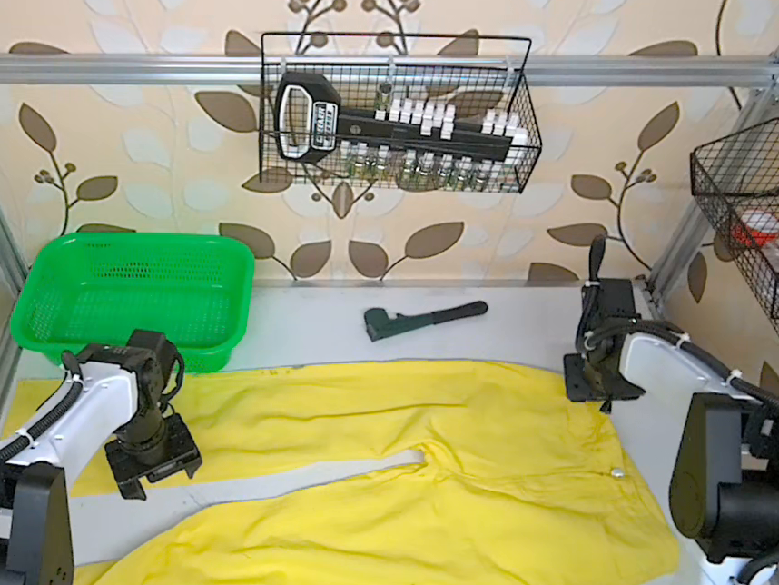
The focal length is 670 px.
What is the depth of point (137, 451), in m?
0.776
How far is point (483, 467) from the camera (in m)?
0.988
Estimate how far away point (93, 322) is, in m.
1.174
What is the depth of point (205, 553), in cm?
90.7
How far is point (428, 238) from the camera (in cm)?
118.9
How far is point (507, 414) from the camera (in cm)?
103.5
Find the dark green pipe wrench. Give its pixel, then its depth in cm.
(379, 323), 116.0 cm
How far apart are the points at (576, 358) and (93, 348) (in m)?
0.658
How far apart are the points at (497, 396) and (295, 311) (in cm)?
39.4
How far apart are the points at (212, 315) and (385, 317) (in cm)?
30.4
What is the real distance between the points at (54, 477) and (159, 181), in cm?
71.3
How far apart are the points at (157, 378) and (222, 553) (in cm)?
30.9
